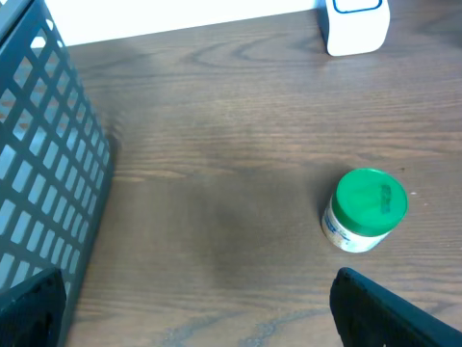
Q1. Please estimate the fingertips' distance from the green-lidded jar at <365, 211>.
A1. 25.9 cm.

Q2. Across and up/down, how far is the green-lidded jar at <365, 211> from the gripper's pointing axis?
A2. Right by 16.2 cm / down by 9.1 cm.

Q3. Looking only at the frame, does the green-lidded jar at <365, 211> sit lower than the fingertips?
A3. No.

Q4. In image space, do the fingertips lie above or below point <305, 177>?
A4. Below.

